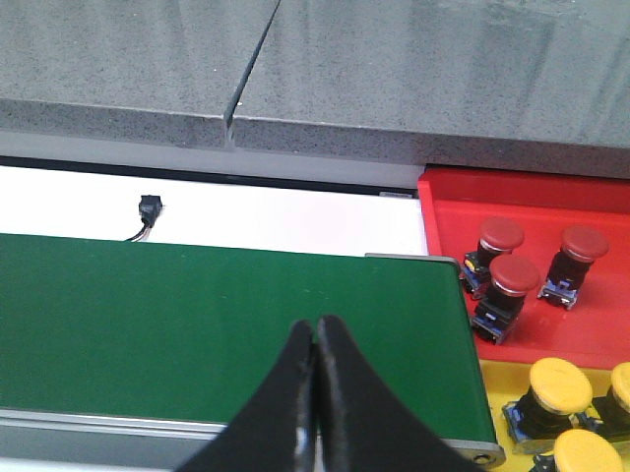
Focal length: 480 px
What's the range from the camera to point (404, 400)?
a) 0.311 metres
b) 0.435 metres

a

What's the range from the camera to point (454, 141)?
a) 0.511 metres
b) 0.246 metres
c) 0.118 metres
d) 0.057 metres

a

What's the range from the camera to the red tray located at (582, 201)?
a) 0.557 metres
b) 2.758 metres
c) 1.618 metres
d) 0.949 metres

a

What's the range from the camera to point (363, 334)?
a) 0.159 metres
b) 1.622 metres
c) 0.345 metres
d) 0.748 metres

c

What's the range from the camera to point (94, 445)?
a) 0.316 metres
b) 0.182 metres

a

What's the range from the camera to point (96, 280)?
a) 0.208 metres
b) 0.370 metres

b

